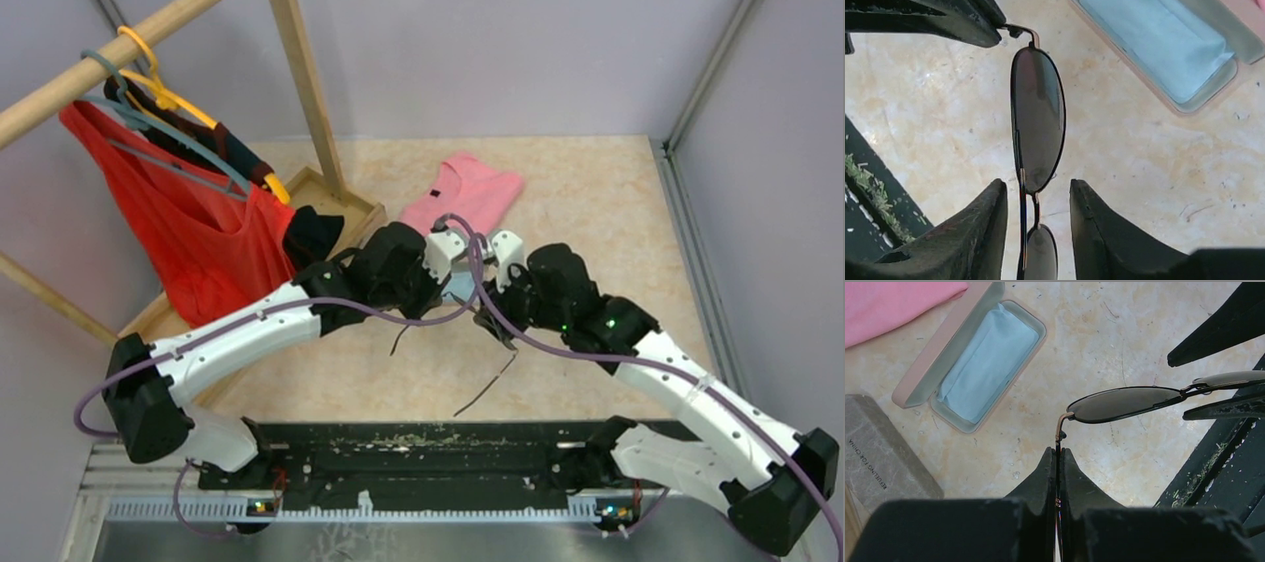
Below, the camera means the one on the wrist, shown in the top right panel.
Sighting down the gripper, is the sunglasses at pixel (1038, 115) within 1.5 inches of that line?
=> Yes.
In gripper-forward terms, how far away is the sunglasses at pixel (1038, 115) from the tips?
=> About 22 millimetres.
